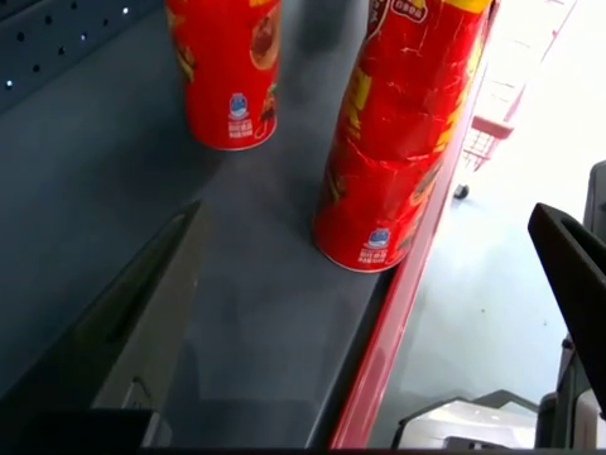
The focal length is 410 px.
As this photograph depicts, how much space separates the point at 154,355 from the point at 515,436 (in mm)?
1026

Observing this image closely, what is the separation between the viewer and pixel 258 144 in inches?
11.96

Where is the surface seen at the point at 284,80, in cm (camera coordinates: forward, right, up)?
(34.8, -1.4, 12.2)

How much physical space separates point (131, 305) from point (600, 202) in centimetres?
56.7

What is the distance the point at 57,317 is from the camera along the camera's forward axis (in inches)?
8.88

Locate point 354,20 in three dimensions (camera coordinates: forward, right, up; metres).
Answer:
(0.411, 0.052, 0.205)

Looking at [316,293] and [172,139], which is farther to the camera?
[172,139]

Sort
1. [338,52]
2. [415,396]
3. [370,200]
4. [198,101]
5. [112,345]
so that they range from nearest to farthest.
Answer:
[112,345] < [370,200] < [198,101] < [338,52] < [415,396]

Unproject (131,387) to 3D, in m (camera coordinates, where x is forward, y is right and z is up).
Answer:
(0.082, -0.032, -0.031)

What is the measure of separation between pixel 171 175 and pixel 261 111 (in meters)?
0.074

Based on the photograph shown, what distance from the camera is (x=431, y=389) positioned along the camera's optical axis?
1.128 metres

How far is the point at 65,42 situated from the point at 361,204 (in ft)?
0.876

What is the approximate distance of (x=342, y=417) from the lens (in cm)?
20.3

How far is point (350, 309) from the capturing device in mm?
234

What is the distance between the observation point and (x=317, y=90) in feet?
1.125

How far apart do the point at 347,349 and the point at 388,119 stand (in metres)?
0.122

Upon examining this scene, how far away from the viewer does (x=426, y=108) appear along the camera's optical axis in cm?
16.3

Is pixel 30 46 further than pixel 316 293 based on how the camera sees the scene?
Yes

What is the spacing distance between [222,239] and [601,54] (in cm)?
233.0

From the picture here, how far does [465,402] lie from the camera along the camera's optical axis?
0.937m

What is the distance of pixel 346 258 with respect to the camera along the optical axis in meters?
0.243

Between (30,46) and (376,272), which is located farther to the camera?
(30,46)

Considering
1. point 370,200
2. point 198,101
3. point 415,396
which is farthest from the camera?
point 415,396
